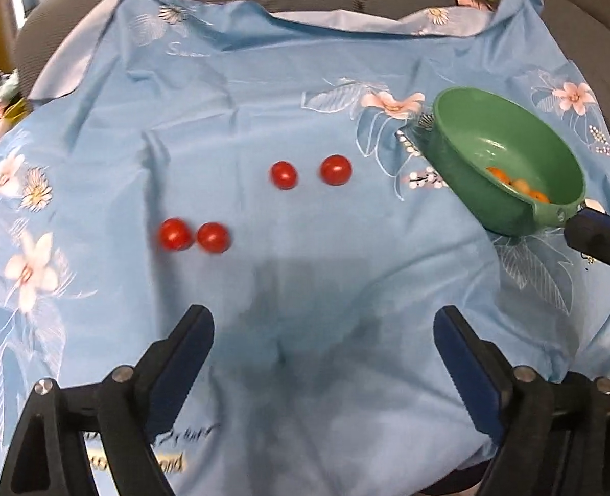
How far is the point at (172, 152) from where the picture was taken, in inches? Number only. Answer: 13.0
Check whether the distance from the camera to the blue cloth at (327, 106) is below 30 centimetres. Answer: no
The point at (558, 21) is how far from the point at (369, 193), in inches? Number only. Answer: 34.7
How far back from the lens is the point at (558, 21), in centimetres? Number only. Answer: 48.2
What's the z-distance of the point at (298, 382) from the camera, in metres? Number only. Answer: 0.186
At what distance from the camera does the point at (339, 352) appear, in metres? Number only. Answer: 0.194
